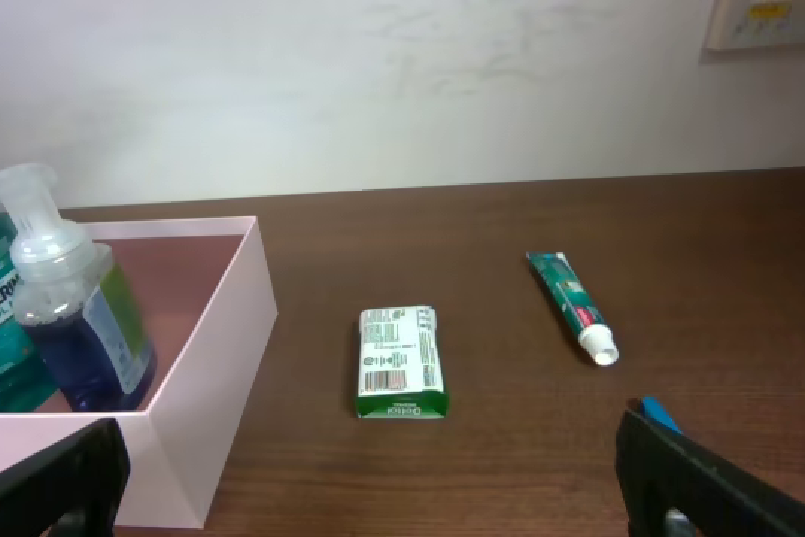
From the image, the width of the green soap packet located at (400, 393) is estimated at 5.1 cm.
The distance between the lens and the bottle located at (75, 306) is 30.7 cm.
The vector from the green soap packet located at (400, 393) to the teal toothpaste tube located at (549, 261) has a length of 20.8 cm.
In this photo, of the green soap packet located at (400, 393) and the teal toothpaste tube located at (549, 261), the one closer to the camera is the green soap packet.
